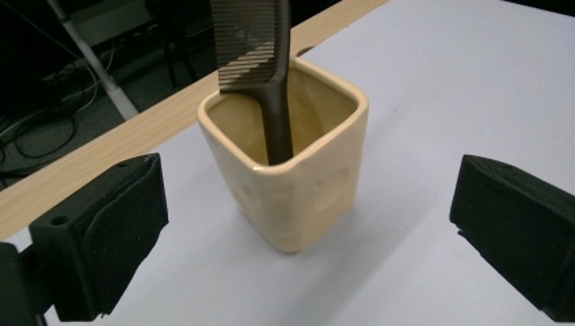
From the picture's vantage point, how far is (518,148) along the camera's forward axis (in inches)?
10.50

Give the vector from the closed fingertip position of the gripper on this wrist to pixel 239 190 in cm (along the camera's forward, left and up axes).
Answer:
(8.3, 4.2, -1.6)

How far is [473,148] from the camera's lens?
0.892ft

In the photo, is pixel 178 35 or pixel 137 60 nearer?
pixel 178 35

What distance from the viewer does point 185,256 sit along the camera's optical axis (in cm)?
23.5

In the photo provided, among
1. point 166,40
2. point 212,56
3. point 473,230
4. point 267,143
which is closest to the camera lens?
point 473,230

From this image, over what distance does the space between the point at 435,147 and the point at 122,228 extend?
275 mm

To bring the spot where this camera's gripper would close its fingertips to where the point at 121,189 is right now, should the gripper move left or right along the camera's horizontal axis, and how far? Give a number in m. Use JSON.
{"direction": "left", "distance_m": 0.051}

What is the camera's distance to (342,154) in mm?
167

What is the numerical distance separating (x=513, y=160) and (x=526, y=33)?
228 mm

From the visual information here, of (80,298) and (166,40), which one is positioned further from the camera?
(166,40)

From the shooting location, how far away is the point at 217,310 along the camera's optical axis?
207 mm

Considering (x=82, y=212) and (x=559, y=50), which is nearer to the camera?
(x=82, y=212)

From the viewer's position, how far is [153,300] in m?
0.21

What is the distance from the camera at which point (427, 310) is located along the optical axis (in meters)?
0.19

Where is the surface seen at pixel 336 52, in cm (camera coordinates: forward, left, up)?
(39.1, -6.6, 14.8)

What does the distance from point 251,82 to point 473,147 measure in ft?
0.72

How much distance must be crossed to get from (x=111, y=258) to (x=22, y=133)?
180.7 cm

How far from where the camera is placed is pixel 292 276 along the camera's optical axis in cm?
21.7

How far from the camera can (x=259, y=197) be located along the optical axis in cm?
16.6

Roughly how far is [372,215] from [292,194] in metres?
0.11

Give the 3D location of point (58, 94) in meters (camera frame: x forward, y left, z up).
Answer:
(1.554, 1.219, 0.367)

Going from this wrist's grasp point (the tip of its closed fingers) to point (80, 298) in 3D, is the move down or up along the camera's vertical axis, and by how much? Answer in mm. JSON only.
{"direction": "down", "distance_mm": 26}

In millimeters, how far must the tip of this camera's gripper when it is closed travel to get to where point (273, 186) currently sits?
43

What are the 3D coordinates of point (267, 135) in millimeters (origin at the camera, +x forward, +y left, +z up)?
(196, 13, 19)

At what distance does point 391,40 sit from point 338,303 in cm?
34.3

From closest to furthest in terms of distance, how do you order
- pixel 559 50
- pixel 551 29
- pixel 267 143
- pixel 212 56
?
pixel 267 143 → pixel 559 50 → pixel 551 29 → pixel 212 56
